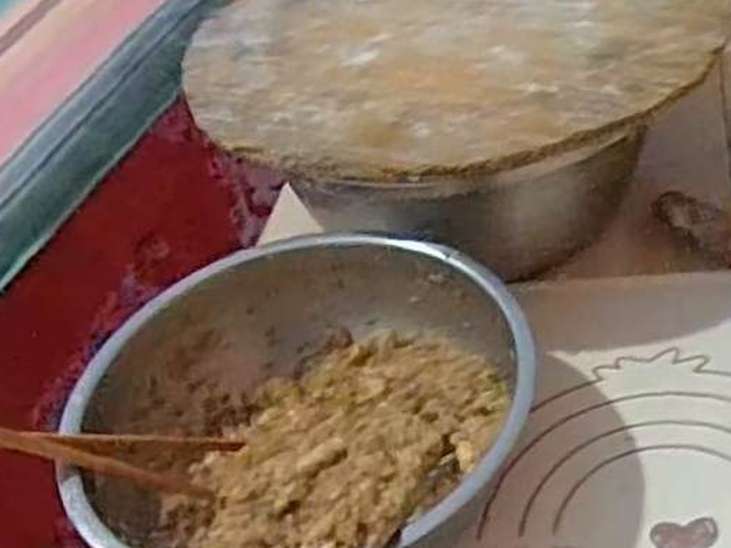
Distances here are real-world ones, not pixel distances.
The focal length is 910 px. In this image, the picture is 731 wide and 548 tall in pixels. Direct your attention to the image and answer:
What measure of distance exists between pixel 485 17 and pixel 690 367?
27.0 cm

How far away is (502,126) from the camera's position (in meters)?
0.502

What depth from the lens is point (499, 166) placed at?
49.6 centimetres

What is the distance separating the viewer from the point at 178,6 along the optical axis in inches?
48.50

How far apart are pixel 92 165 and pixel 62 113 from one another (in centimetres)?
6.9

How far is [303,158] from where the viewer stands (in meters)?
0.532

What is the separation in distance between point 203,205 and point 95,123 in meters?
0.139

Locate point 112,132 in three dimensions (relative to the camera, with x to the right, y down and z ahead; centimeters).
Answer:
(-25.9, -14.7, 106.4)

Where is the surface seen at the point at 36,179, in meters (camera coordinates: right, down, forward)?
(-0.315, -0.089, 0.997)

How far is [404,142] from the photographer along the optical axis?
51.8 centimetres

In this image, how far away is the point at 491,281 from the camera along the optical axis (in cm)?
48.8

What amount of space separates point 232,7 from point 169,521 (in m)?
0.392

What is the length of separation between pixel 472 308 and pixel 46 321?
0.588 meters

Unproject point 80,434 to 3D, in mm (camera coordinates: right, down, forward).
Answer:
(-135, 81, 476)

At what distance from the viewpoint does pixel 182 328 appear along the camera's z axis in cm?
55.2

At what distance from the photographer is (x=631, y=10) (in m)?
0.575

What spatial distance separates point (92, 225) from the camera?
102.6 cm

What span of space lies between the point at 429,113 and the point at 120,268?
0.590 meters
